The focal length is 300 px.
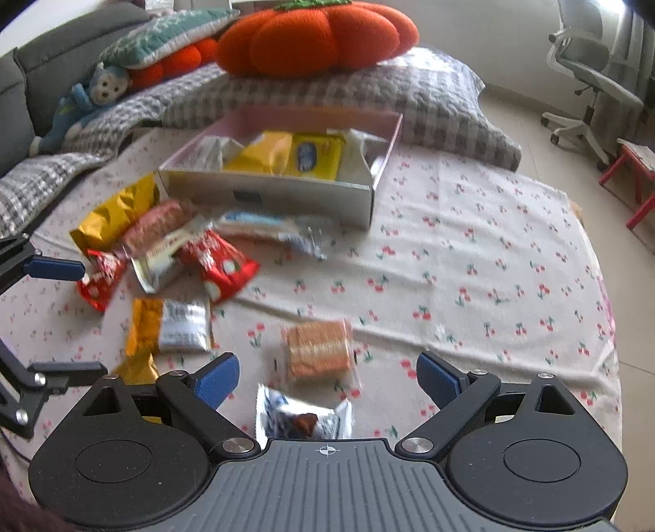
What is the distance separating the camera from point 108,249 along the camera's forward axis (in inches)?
10.43

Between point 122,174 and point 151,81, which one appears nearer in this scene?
point 122,174

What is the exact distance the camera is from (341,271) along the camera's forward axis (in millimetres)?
251

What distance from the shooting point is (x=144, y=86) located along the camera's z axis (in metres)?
0.580

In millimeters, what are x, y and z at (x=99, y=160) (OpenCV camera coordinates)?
(-427, -227, 415)

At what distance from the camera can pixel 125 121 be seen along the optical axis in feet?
1.472

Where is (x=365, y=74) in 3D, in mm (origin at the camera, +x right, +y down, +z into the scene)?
(60, -342, 416)

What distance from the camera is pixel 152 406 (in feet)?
0.272

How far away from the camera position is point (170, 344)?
0.202 metres

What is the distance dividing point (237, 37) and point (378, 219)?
416 millimetres

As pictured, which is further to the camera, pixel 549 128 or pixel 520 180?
pixel 549 128

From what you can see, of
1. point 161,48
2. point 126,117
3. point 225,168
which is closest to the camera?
point 225,168

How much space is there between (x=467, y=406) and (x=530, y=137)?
1739mm

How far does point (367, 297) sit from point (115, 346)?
8.55 inches

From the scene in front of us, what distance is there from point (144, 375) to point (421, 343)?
0.201m

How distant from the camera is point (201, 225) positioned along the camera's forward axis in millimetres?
287

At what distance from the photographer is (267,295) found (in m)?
0.237

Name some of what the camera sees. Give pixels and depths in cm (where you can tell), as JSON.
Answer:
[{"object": "silver packet", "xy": [303, 419]}, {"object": "office chair", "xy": [590, 82]}, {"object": "silver label", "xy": [172, 323], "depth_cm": 20.9}, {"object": "cherry-print sheet", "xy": [470, 254], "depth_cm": 26.0}, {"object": "orange pumpkin cushion", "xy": [319, 37], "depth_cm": 33.7}, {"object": "gold bag", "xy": [114, 216], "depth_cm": 25.4}]
